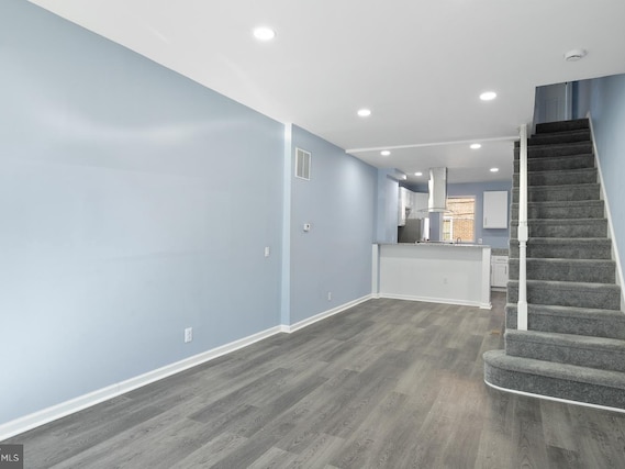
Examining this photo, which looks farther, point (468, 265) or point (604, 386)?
point (468, 265)

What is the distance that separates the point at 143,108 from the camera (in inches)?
116

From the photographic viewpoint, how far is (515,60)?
303 cm

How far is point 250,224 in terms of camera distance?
418cm

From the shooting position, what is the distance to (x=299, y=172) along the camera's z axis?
4.93 m

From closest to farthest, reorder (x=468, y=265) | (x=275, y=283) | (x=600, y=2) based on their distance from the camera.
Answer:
(x=600, y=2) → (x=275, y=283) → (x=468, y=265)

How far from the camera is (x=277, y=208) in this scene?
4.64 metres

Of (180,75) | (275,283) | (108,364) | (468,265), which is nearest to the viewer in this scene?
(108,364)

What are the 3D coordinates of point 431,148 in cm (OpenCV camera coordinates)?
(184, -133, 589)

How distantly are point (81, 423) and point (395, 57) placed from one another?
3434mm

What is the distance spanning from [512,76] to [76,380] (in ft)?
13.7

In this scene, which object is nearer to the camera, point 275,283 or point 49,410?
point 49,410

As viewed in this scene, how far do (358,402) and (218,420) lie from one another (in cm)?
105

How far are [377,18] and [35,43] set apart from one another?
2.16m

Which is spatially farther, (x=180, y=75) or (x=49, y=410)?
(x=180, y=75)

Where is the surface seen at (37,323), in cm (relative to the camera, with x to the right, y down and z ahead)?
(-173, 56, 230)

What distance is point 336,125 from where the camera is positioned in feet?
15.8

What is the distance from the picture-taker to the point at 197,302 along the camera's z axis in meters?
3.49

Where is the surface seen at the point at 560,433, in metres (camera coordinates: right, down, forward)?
(1.62, 1.30, 2.51)

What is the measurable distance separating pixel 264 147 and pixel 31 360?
3.03 meters

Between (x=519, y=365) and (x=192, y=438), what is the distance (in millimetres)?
2577

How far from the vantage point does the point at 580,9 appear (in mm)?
2338

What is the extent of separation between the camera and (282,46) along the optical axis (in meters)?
2.78
